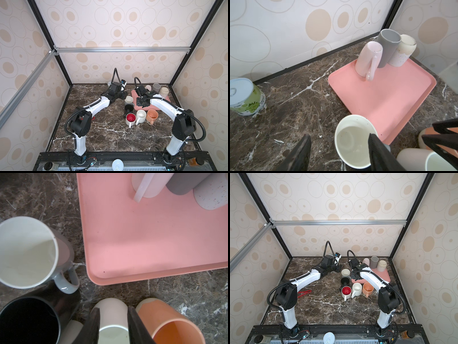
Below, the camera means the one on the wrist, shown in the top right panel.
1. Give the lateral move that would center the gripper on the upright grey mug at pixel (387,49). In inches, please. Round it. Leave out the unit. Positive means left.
-7
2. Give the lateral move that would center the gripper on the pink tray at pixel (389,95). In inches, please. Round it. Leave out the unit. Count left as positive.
-7
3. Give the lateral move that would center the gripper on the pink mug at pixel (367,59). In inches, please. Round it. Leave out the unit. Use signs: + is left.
-4
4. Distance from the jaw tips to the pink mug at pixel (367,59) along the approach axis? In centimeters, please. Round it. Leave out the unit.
25
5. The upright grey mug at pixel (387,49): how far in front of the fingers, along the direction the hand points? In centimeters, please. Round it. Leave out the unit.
29
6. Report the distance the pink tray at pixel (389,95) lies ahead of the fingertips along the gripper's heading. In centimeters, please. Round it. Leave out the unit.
23
